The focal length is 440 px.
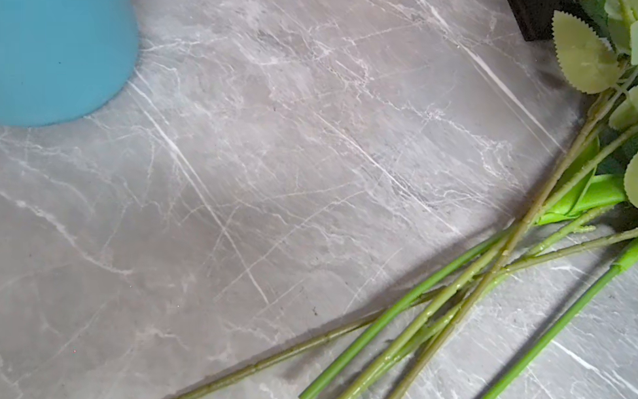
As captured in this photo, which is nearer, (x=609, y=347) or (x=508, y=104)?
(x=609, y=347)

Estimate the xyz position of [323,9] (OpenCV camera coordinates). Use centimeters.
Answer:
(0.4, -12.1, 29.9)

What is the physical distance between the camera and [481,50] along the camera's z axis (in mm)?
316

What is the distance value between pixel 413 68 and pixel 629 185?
151 mm

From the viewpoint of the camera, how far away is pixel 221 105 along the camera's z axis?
0.26 m

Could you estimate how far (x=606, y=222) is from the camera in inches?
11.05

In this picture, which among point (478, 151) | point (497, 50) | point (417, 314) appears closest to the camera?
point (417, 314)

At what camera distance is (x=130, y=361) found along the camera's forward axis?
0.20m

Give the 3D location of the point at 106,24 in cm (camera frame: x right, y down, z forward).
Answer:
(-9.7, -7.6, 21.1)

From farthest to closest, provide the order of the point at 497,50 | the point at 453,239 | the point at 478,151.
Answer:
the point at 497,50 → the point at 478,151 → the point at 453,239

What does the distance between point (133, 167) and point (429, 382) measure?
185 millimetres

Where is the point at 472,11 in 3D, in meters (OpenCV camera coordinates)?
(0.118, -0.135, 0.329)

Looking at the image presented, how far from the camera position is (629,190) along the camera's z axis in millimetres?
253

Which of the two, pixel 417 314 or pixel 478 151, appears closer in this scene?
pixel 417 314

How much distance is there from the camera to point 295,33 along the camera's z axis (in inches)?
11.29

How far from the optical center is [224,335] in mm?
215

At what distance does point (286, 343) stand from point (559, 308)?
0.533 feet

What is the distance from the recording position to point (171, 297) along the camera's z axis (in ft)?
0.71

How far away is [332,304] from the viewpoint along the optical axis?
229 millimetres

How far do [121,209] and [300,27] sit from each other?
15.4 cm

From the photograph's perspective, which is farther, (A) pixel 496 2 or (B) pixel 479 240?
(A) pixel 496 2

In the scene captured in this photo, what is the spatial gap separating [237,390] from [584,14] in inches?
12.16

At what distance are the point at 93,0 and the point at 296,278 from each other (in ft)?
0.49
